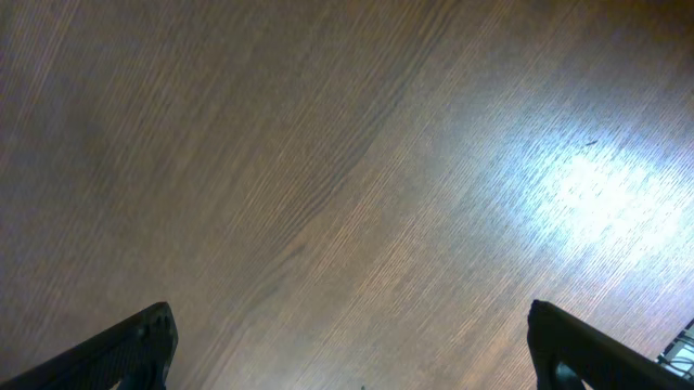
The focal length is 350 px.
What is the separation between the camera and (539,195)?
329mm

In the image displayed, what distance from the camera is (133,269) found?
0.34 m

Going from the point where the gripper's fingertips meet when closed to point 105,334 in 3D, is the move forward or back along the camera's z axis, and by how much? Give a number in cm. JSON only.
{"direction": "back", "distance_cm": 1.8}

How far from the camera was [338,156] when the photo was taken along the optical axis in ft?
1.06

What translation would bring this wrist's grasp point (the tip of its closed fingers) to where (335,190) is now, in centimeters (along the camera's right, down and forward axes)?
(-0.7, -3.8, 23.4)

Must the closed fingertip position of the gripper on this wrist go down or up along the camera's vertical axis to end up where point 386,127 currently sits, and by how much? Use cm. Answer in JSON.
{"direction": "up", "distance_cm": 9.5}

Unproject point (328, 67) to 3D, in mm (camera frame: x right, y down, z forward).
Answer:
(-14, -110, 307)

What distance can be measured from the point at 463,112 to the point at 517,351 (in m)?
0.25

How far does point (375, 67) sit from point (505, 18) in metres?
0.12

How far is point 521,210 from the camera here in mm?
332

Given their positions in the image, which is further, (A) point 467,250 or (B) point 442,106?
(A) point 467,250

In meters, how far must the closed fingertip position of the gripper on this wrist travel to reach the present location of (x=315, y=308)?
0.27

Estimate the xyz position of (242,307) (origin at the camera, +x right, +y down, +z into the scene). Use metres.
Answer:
(-0.102, 0.114, 0.352)

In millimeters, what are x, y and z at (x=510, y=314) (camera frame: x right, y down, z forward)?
(168, 123, 353)

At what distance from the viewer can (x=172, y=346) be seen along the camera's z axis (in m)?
0.10

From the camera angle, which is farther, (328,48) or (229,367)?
(229,367)

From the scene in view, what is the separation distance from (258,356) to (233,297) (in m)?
0.07

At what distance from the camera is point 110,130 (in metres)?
0.32

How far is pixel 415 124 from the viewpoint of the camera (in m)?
0.32

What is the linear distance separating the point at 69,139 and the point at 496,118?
1.274 ft

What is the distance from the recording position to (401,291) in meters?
0.35

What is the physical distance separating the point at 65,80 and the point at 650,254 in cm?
57.0

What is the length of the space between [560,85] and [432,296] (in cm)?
22.8

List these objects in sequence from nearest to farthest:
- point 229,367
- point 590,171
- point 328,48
point 328,48
point 590,171
point 229,367

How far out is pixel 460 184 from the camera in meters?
0.33

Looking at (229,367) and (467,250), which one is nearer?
(467,250)

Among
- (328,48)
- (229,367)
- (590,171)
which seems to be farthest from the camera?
(229,367)
